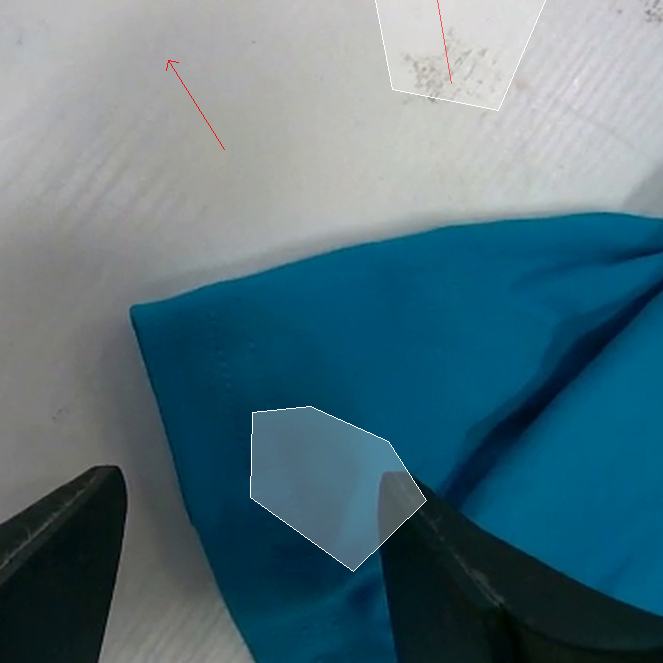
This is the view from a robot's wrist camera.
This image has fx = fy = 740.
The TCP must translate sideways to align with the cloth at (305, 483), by 1.2 centimetres right.
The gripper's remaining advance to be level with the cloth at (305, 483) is 0.9 centimetres.
